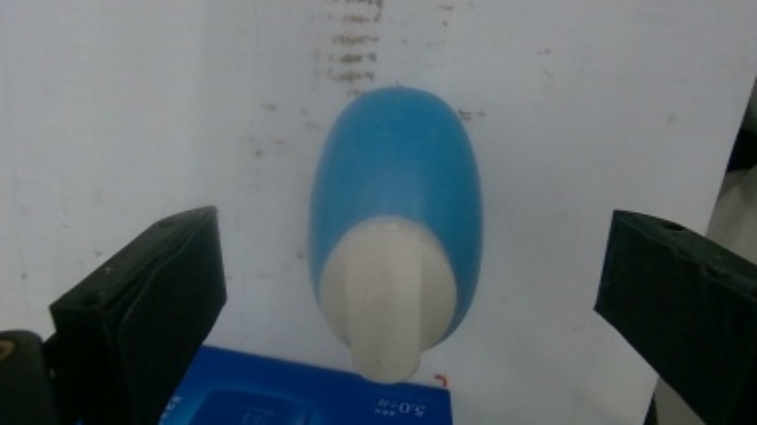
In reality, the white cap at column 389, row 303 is 3 centimetres wide.
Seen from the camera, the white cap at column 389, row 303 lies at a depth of 10 centimetres.
